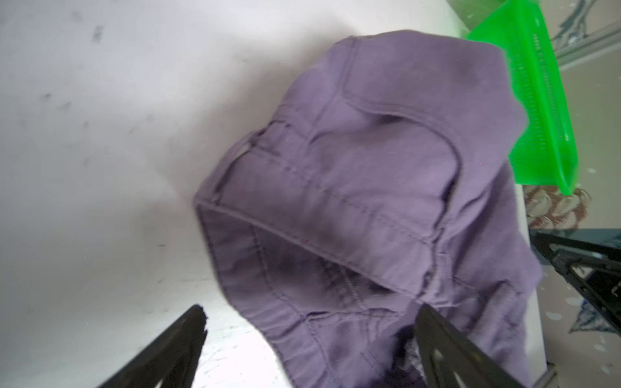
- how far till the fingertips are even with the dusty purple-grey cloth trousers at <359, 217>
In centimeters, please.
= 3.6
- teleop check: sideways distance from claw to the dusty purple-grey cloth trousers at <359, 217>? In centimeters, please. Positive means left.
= -2.7
